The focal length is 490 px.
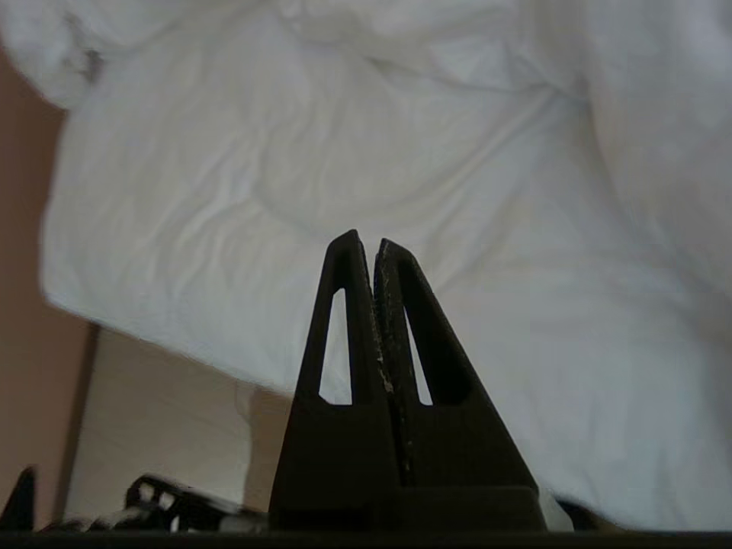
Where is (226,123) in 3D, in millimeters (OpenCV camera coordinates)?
(-172, -184, 595)

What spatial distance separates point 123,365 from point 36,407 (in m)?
0.322

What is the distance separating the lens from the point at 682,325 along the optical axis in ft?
1.068

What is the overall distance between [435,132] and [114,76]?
0.587 metres

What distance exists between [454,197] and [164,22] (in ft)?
1.750

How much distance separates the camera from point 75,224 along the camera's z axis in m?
0.756

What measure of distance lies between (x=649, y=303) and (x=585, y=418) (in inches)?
3.55

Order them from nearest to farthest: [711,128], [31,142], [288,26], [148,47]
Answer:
[711,128], [288,26], [148,47], [31,142]

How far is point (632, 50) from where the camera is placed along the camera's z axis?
0.270 m

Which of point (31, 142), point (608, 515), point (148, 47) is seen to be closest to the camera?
point (608, 515)

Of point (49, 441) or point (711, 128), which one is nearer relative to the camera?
point (711, 128)

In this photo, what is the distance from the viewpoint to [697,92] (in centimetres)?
25.9

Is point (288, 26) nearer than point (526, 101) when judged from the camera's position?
No

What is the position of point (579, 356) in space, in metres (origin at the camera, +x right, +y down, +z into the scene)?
(0.147, 0.057, 0.352)

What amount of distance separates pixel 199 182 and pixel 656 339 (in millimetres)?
504

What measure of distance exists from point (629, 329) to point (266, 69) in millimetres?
462

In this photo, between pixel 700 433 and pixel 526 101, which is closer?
pixel 700 433

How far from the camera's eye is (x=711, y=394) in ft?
1.037

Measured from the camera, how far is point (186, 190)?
0.613 m

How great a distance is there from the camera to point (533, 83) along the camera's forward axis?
0.400 metres

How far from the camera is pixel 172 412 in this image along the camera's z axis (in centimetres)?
143.4

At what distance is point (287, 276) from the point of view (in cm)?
50.4

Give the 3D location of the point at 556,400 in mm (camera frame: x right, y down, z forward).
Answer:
(135, 90, 361)
